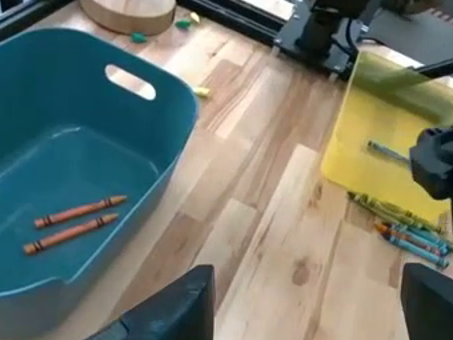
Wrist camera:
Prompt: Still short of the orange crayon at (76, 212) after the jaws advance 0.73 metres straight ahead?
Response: No

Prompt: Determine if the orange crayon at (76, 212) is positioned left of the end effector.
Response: Yes

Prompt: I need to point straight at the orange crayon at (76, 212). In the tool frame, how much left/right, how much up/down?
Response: 0.211 metres to the left and 0.095 metres down

